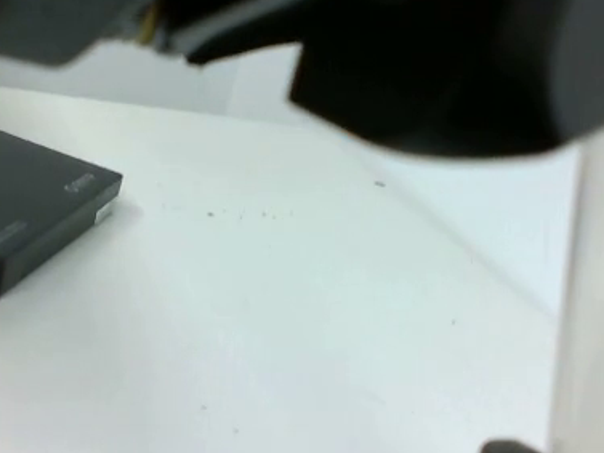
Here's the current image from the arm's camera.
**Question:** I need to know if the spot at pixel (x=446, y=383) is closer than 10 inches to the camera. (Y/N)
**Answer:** N

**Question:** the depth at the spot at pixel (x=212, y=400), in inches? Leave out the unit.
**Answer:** 19.7

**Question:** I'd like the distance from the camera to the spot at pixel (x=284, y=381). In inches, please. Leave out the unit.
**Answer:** 21.2

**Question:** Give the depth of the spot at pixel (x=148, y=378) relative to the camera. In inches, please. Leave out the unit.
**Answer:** 19.8

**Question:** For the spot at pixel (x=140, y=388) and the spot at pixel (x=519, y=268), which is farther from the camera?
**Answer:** spot at pixel (x=519, y=268)

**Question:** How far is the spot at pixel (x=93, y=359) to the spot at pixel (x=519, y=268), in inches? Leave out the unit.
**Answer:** 15.1

